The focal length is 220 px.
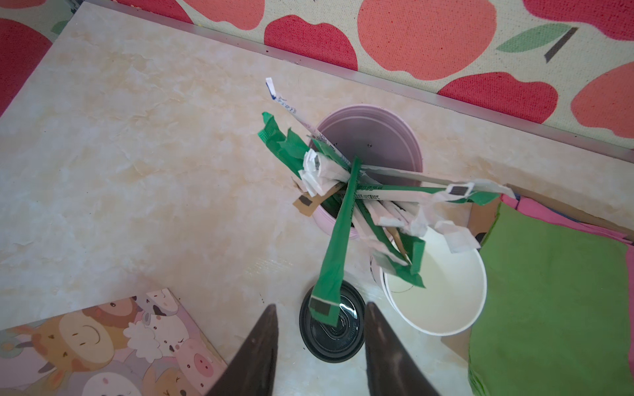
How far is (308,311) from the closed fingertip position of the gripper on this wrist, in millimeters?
205

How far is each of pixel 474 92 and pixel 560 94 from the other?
0.11 meters

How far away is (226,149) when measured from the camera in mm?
358

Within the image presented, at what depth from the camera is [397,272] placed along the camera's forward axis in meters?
0.10

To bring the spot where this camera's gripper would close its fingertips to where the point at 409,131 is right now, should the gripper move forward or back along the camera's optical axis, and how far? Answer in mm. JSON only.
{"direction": "forward", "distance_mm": 104}

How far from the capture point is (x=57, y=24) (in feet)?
1.49

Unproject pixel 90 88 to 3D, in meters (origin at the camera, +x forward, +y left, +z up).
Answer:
(0.383, 0.399, 0.161)

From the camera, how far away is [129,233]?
12.85 inches

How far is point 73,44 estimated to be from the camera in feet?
1.33

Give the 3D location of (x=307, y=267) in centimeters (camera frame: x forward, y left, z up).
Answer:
(31.7, 1.8, -10.6)

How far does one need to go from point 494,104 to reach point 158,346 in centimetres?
58.0

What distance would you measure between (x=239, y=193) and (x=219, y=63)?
0.23m

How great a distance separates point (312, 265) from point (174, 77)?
382mm

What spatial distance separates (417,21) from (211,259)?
0.43m

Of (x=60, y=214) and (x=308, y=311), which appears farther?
(x=60, y=214)

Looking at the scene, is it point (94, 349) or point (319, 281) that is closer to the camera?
point (319, 281)

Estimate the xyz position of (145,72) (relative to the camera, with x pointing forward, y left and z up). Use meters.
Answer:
(0.391, 0.309, 0.191)

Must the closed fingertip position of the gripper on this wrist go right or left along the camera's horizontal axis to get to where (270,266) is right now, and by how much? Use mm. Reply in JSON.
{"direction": "left", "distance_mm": 70}

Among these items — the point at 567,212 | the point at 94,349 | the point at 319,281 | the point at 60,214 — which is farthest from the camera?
the point at 60,214

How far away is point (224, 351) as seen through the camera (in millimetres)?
292

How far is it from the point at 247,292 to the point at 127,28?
0.50 meters

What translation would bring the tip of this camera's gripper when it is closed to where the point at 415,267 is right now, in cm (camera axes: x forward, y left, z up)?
(0.8, -4.5, 1.6)

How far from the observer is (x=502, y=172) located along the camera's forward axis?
34.9cm

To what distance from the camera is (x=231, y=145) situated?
0.36m

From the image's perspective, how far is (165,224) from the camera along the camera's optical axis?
1.082 ft

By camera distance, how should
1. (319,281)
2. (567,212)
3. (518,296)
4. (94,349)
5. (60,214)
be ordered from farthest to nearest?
(60,214), (567,212), (518,296), (94,349), (319,281)
